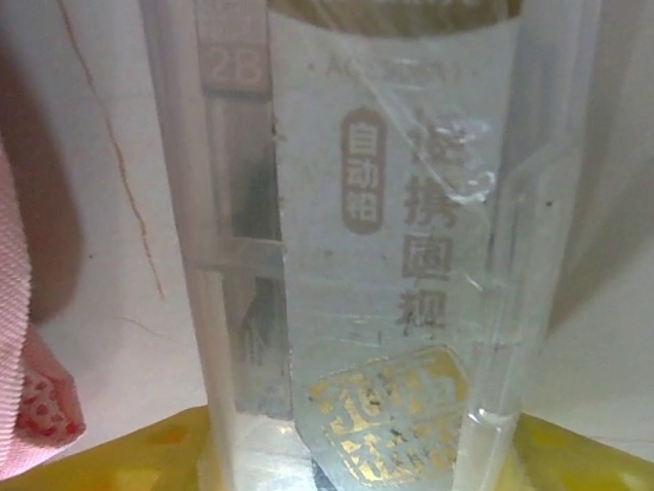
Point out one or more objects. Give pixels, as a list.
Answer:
- clear lead case [366, 232]

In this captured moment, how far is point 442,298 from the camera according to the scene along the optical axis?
65 millimetres

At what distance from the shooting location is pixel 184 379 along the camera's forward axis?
0.109 m

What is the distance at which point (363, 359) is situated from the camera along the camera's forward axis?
0.071 m

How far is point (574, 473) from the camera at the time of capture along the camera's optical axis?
7.0cm

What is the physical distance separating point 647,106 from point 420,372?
0.144 ft

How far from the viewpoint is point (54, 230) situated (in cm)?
9.6

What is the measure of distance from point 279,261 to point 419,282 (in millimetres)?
17

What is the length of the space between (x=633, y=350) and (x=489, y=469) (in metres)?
0.030

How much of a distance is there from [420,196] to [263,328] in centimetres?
2.8

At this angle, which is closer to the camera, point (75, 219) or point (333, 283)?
point (333, 283)

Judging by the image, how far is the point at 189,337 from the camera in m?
0.102

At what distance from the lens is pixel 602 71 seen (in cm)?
6.4

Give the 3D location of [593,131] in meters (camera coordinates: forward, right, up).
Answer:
(0.068, 0.034, 0.015)

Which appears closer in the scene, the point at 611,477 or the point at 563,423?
the point at 611,477

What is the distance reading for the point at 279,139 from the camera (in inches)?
2.40

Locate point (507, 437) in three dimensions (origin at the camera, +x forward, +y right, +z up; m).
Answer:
(0.077, 0.026, -0.028)
